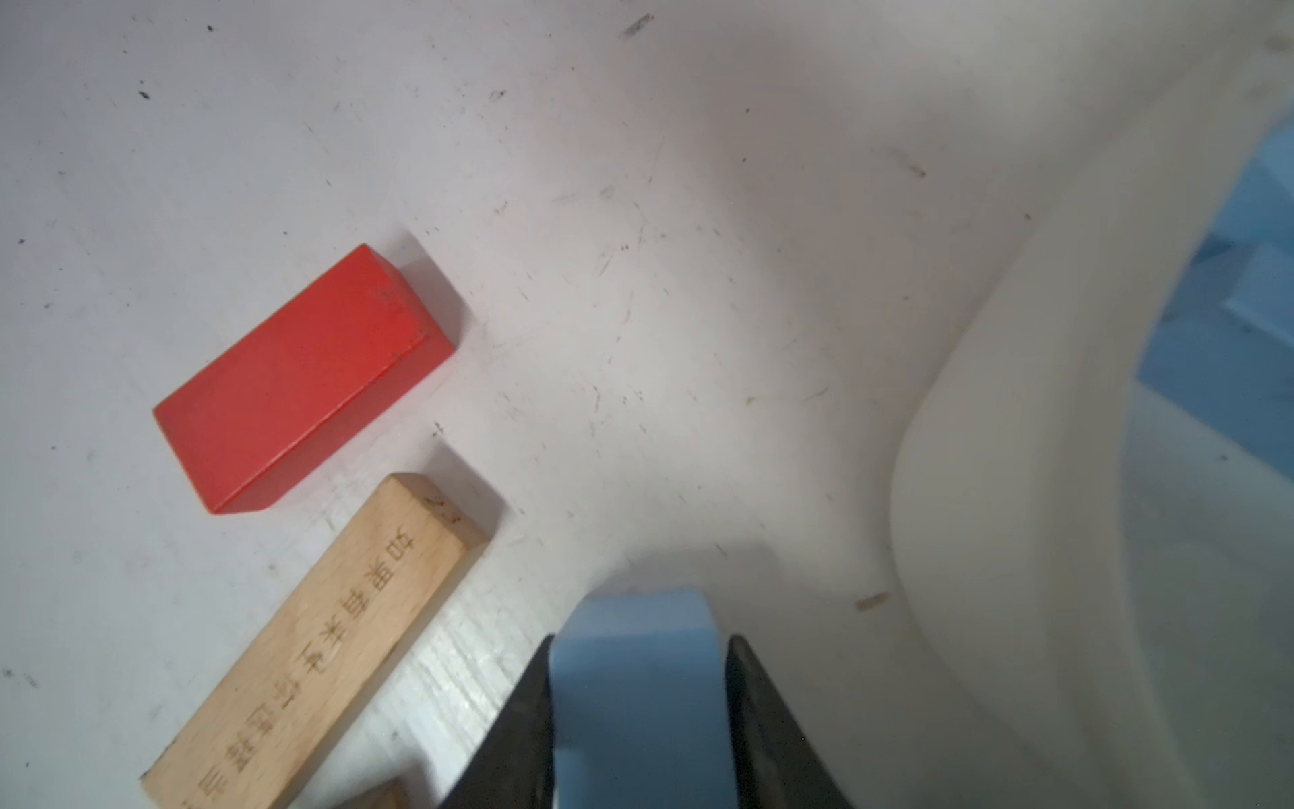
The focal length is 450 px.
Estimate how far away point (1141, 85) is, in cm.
12.4
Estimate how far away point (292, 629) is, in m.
0.095
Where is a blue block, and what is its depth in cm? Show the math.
Location: (649, 768)
Endpoints: (552, 710), (726, 698)
Size in the image = √((726 − 552)² + (710 − 698)²) = 174 px
True size ≈ 3.0 cm
Distance from the camera = focal length × true size / size in the image = 450 × 3.0 / 174 = 7.8 cm
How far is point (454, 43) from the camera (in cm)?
13.4
